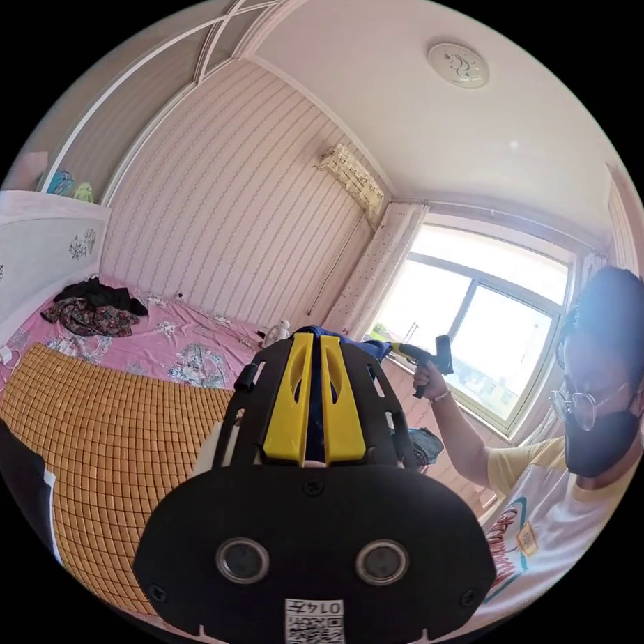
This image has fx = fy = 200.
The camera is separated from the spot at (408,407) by 1.75 m.
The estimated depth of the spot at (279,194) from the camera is 1.69 m.
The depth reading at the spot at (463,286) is 1.91 m.
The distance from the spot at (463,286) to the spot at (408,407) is 1.51 m.
